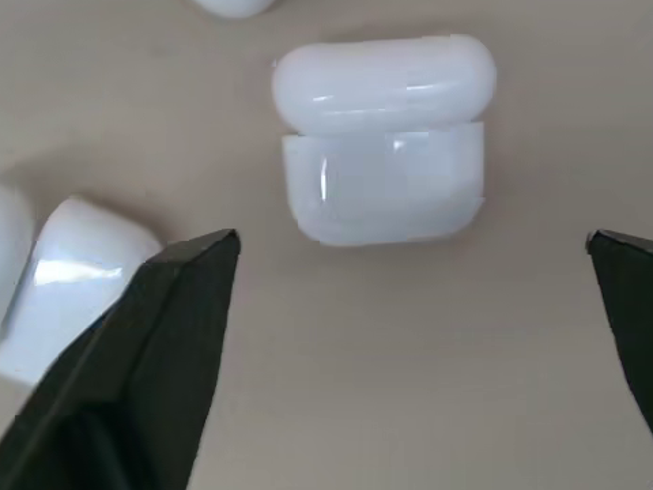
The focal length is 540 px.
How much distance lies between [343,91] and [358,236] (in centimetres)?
3.5

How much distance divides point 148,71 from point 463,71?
7.4cm

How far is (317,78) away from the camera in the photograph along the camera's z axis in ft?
0.382

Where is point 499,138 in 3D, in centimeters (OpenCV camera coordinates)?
(4.4, -2.7, 13.1)

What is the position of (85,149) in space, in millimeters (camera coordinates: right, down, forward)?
(-60, -24, 135)

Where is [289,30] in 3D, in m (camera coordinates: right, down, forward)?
(-0.009, -0.052, 0.127)

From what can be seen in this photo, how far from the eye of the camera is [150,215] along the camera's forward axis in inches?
5.46

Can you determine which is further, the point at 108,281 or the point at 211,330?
the point at 108,281

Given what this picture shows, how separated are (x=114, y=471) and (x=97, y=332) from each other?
0.054 ft

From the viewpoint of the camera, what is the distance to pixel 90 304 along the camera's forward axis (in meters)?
0.135

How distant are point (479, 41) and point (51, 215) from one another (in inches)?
4.55

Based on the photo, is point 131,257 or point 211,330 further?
point 131,257

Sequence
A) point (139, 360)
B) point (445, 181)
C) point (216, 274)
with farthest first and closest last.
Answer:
point (445, 181), point (216, 274), point (139, 360)

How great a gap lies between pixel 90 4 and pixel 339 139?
2.59 inches

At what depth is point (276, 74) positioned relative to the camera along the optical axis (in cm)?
12.4

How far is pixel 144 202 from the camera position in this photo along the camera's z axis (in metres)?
0.138

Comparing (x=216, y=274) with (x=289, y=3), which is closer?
(x=216, y=274)

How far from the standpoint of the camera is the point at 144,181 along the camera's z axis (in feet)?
0.449

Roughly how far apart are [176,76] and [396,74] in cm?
5.4

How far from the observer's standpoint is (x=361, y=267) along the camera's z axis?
0.437 feet

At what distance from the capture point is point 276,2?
0.125 metres

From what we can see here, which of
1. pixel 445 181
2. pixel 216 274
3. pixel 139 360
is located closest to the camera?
pixel 139 360

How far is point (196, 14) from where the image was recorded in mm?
126
